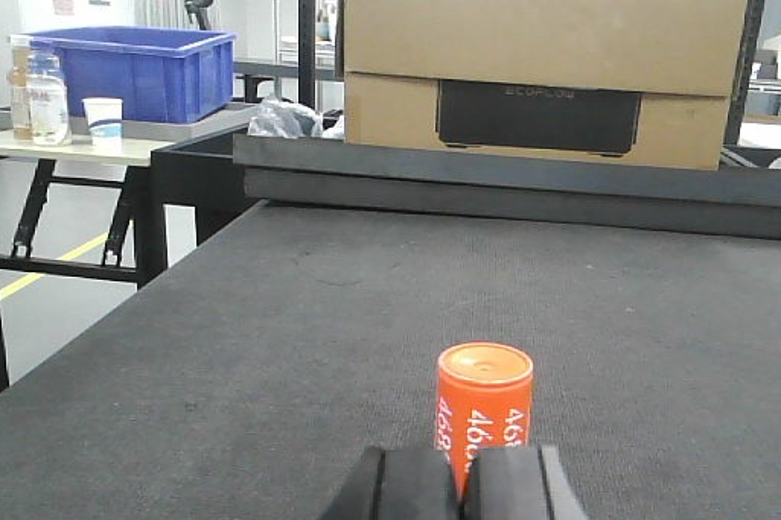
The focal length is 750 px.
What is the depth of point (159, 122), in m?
1.447
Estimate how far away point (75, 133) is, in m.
1.452
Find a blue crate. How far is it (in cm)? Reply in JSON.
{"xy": [130, 69], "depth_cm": 142.9}
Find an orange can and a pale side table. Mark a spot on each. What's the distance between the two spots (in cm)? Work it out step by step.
Orange can: at (486, 409), depth ≈ 33.6 cm
Pale side table: at (75, 148), depth ≈ 134.7 cm
Gap in the image plane ≈ 73.8 cm
Depth gap = 134.7 - 33.6 = 101.1 cm
Straight-line distance = sqrt(gap in the image plane^2 + depth gap^2) = sqrt(73.8^2 + 101.1^2) = 125.2 cm
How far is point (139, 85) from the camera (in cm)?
143.7
